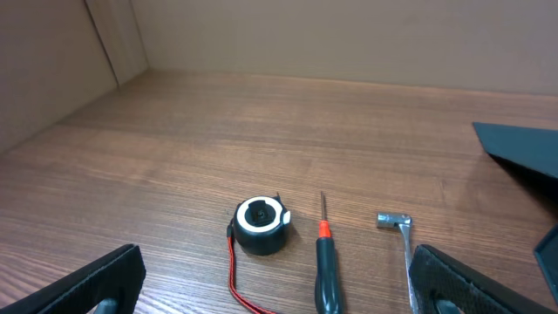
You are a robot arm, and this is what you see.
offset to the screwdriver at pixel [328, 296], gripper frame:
Right: 3.8cm; down: 12.1cm; forward: 7.9cm.
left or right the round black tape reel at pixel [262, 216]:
Left.
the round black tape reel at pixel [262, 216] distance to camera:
27.3cm.
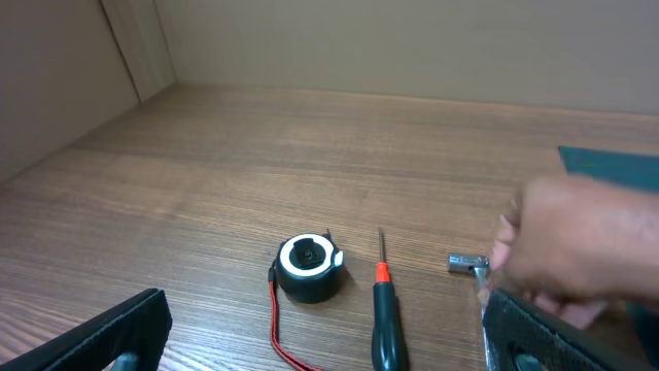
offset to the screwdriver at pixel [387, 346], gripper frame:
Right: 3.9cm; down: 12.4cm; forward: 8.4cm.
